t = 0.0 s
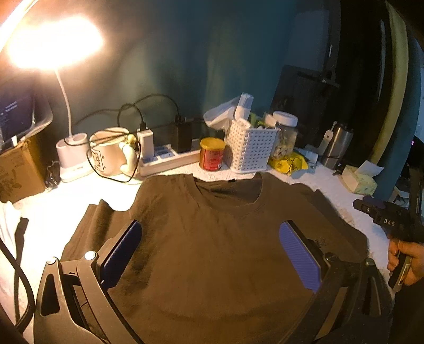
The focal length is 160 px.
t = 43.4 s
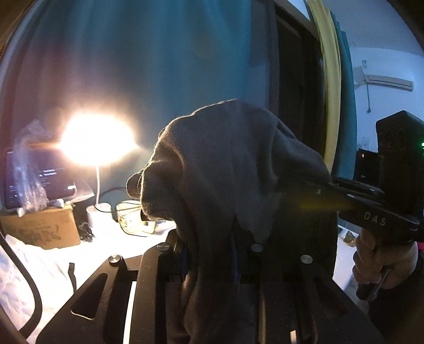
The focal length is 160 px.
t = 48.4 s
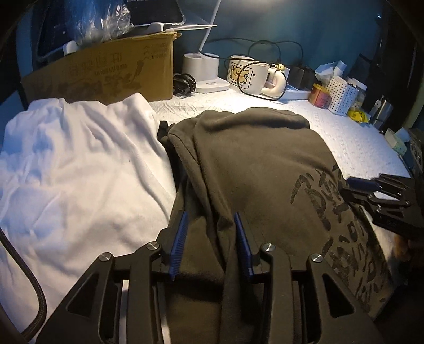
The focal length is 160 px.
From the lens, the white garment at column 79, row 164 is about 11.7cm away.
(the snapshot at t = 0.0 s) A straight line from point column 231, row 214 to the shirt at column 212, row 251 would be 8.2cm long.
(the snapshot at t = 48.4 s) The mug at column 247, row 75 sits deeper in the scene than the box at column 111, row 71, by 13.5cm.
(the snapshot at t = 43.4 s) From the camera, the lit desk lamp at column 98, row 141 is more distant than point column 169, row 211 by 22.0cm.
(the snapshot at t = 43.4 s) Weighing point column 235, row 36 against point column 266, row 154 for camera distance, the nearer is point column 266, row 154.
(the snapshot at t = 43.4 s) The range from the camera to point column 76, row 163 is 34.5cm.
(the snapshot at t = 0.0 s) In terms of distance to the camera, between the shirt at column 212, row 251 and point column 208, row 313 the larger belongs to the shirt at column 212, row 251.
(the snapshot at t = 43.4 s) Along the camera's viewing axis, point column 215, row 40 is 41.2cm out.
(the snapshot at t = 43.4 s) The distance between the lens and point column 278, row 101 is 79.0cm.
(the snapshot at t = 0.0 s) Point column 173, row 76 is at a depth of 28.6cm.
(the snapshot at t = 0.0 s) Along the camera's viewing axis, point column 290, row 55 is 37.6cm out.
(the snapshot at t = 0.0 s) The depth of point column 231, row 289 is 18.3cm.
